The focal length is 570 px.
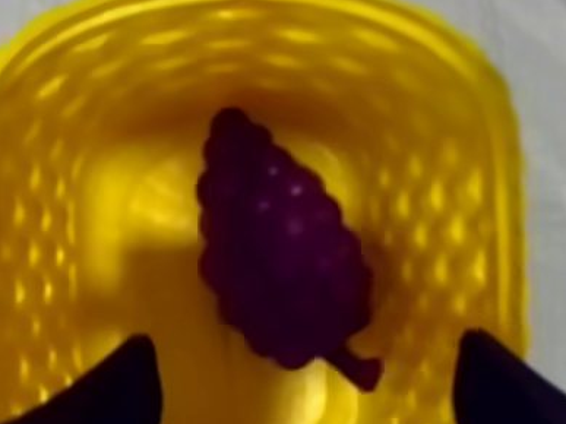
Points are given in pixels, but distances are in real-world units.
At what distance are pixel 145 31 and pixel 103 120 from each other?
0.191 feet

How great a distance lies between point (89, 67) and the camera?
0.610 ft

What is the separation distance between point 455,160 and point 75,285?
16.3 cm

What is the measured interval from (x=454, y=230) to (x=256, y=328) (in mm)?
87

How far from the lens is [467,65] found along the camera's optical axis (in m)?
0.174

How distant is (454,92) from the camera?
18.7 cm

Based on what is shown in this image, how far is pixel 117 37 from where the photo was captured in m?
0.177

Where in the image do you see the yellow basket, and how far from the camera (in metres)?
(15, 186), 0.182 metres

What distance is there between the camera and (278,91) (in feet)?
0.783

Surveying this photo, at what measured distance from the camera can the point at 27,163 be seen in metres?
0.188

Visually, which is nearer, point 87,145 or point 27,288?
point 27,288

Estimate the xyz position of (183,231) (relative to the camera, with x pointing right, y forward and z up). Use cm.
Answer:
(-4.4, 25.1, -0.9)

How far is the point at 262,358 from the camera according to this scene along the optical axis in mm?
249

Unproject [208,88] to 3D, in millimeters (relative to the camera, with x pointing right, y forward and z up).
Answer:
(-32, 234, 52)

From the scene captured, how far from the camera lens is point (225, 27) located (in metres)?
0.190

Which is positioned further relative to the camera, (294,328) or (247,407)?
(247,407)

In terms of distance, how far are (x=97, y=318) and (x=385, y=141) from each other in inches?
5.77

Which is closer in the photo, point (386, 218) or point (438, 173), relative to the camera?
point (438, 173)
